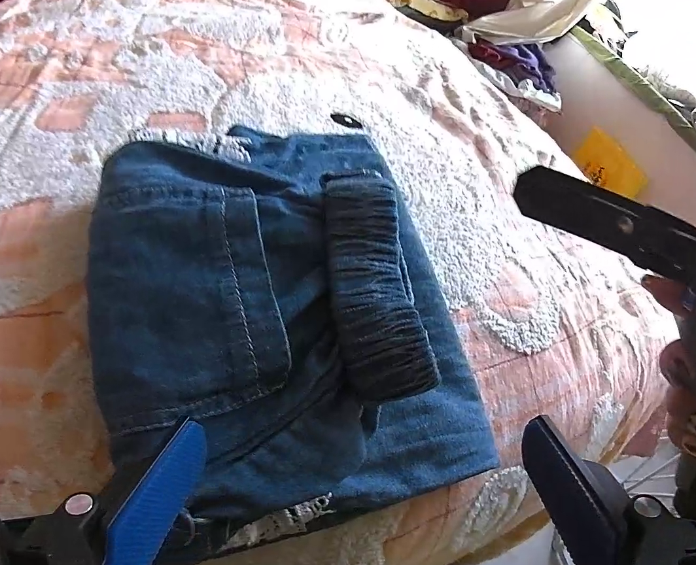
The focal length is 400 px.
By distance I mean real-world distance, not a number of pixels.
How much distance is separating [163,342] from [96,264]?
46 millimetres

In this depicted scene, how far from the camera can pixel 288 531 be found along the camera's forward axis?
14.7 centimetres

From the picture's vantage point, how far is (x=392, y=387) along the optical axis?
0.143 meters

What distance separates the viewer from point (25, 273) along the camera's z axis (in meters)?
0.157

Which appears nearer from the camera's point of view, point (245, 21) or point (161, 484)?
point (161, 484)

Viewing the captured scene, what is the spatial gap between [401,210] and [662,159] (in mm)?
1612

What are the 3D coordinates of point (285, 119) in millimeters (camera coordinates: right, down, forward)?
(-51, -134, 310)

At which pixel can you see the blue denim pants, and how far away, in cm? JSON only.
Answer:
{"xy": [258, 314], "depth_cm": 14.7}

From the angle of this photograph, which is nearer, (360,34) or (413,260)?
(413,260)

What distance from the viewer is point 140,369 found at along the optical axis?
12.7cm

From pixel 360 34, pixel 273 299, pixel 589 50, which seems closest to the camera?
pixel 273 299

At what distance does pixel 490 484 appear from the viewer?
21.1 cm

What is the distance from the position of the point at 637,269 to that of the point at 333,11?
25.51 inches

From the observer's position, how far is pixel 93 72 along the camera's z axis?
26.6 cm

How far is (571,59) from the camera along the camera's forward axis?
57.46 inches

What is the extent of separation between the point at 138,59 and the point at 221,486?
0.367 m

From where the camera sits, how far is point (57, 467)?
0.416ft

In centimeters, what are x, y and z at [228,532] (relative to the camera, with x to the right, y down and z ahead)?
(-4.3, 8.8, 11.9)
